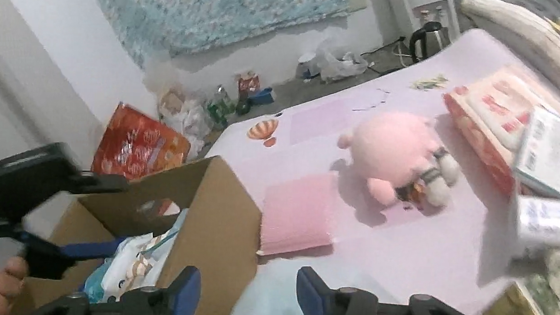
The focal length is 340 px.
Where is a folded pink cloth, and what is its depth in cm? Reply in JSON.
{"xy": [297, 213], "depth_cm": 38.4}
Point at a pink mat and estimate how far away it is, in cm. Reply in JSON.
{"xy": [401, 281], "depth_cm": 28.7}
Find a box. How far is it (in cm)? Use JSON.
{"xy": [220, 209], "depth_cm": 33.2}
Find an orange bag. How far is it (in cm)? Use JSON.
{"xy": [138, 145], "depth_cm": 153.4}
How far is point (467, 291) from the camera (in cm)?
24.3
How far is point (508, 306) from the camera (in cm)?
17.1
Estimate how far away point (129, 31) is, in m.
1.691
